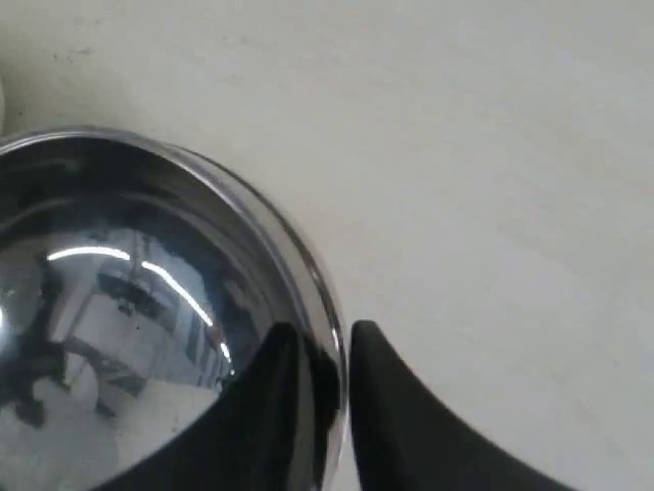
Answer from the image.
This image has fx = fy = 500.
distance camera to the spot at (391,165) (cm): 20
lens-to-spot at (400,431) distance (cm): 7
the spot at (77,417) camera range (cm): 14
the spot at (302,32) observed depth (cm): 21
